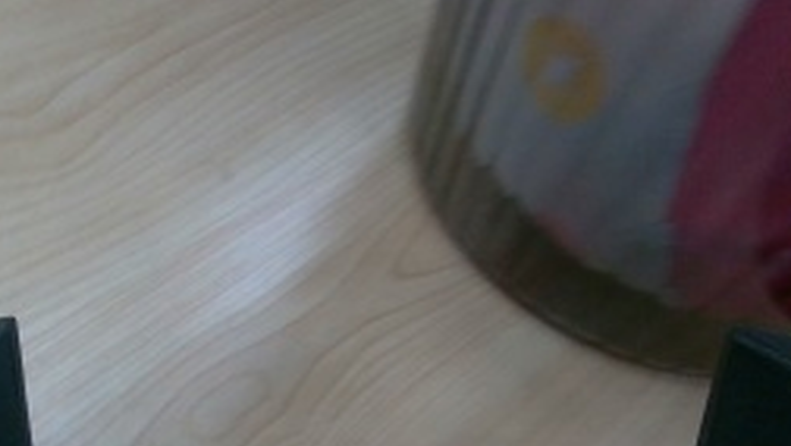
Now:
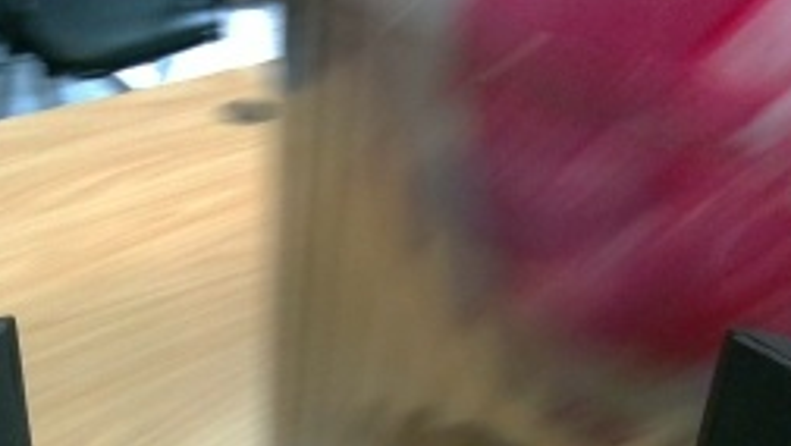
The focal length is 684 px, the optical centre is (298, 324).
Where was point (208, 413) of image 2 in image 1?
[316, 3]
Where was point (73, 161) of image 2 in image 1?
out of view
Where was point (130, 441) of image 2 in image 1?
[219, 28]
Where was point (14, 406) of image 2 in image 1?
on the gripper
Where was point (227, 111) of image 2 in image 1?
out of view
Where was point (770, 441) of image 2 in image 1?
on the gripper
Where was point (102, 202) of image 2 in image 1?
out of view
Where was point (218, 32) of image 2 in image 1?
out of view
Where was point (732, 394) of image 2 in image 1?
on the gripper
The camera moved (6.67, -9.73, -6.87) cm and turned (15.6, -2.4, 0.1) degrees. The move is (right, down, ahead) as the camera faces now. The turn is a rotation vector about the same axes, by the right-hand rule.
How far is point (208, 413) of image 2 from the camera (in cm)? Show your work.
In image 1: (316, 3)
Lens distortion: small
With the camera's turn undone = (316, 3) rotated by (-15.6, 2.4, -0.1) degrees = (342, 209)
Disparity in y = 209 - 413 = -204 px
Pixels from centre = 209 - 324 = -115 px
Depth = (focal length * move down - pixels from centre * move ahead) / disparity = (684 * (-9.73) - (-115) * (-6.87)) / (-204) = (-6655.32 - 790.05) / (-204) = -7445.37 / (-204) = 36.5 cm
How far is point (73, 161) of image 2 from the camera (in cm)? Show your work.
In image 1: out of view, so can't triangulate
Depth: about 53.4 cm
